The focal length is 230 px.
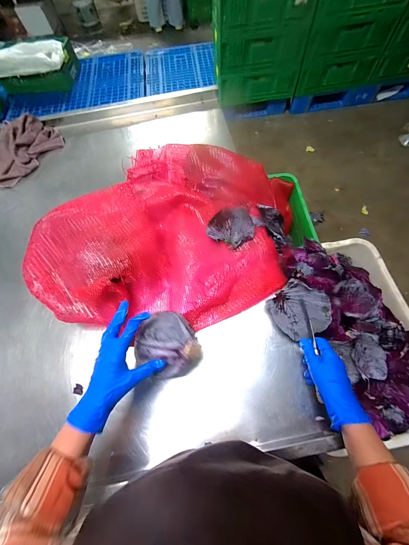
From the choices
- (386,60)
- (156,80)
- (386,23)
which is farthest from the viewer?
(156,80)

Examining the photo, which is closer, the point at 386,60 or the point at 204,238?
the point at 204,238

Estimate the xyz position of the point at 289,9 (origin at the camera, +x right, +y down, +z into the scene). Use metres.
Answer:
(0.505, -1.552, 1.258)

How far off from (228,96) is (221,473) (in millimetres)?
2138

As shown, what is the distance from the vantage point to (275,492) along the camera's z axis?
0.217 metres

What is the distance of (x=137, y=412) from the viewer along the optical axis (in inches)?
19.11

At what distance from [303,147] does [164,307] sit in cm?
178.2

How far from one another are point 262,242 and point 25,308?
2.035ft

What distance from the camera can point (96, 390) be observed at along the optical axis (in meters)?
0.363

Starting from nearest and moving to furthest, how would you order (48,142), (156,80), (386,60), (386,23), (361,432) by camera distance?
(361,432), (48,142), (386,23), (386,60), (156,80)

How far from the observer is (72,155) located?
771 millimetres

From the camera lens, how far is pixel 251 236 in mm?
566

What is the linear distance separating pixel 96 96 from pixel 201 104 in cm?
166.4

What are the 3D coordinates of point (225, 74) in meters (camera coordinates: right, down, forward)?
(0.157, -1.420, 1.554)

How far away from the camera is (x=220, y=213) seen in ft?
1.933

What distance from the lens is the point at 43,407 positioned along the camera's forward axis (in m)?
0.493

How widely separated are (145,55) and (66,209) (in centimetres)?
242.9

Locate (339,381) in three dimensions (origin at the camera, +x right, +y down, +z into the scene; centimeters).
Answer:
(23.7, 18.6, 39.6)

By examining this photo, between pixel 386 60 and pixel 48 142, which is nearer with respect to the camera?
pixel 48 142

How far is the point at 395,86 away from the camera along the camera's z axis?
5.524 feet

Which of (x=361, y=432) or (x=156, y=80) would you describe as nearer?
(x=361, y=432)

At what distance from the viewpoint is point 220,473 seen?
0.242 metres

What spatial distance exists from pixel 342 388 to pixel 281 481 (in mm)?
226
